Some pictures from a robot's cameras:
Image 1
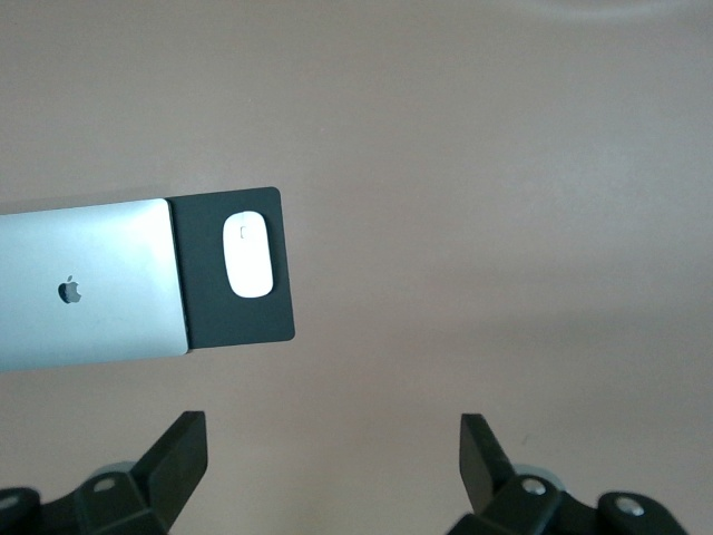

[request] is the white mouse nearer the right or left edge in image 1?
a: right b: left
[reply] b
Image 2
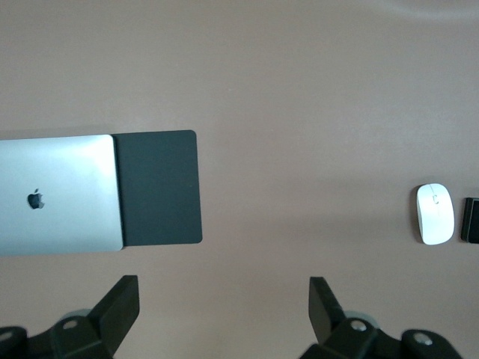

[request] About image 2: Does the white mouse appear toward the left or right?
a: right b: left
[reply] a
